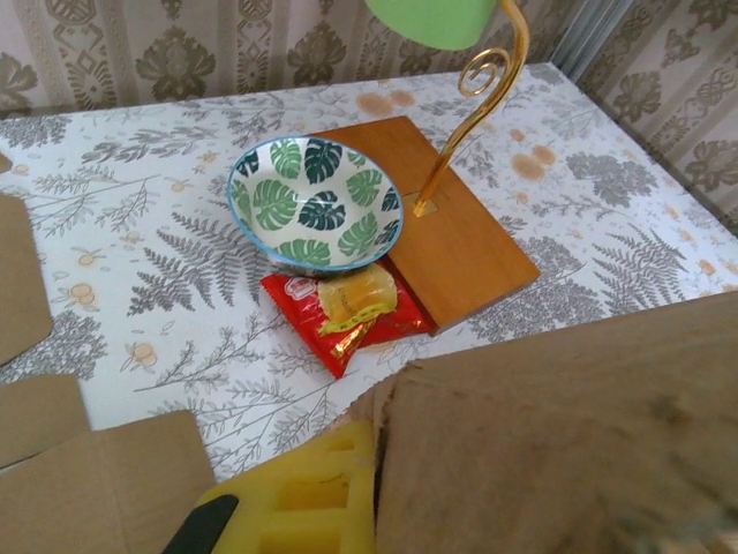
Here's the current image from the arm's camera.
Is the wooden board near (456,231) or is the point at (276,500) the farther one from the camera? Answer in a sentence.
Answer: I'd go with the wooden board near (456,231).
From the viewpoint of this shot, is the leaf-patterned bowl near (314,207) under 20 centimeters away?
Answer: No.
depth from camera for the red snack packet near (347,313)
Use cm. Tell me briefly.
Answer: About 30.7 centimeters from the camera.
